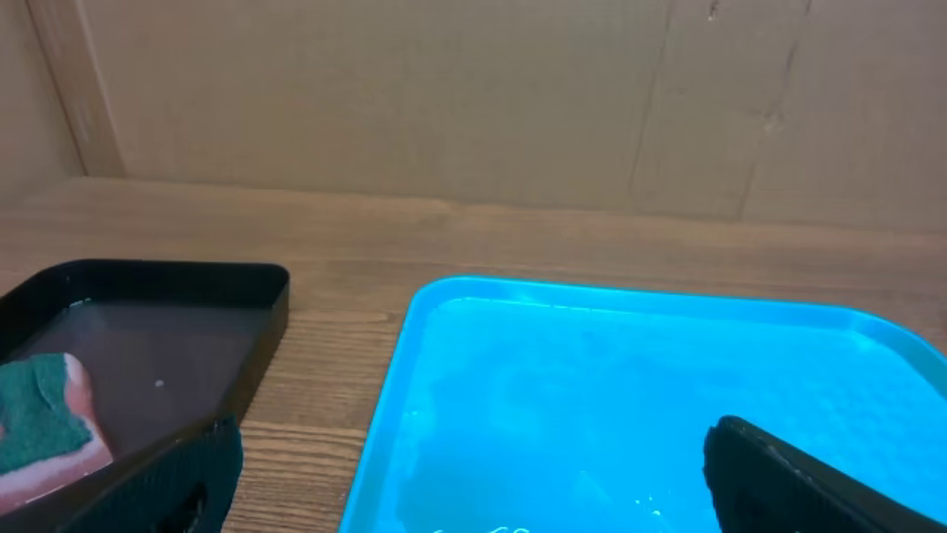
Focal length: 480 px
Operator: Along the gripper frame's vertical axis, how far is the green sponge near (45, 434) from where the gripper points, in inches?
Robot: You'd move 5 inches down.
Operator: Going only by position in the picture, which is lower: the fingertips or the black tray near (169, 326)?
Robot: In the picture, the fingertips appear lower than the black tray near (169, 326).
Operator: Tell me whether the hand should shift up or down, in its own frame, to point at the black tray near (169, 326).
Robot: Move down.
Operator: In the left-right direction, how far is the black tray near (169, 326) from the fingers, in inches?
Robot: Just about 9 inches left.
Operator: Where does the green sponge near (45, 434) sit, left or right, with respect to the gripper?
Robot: From what I can see, left.
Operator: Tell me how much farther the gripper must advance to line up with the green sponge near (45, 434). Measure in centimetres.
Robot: Roughly 12 centimetres ahead of the tips.
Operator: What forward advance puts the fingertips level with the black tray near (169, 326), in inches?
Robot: That'd be 9 inches.
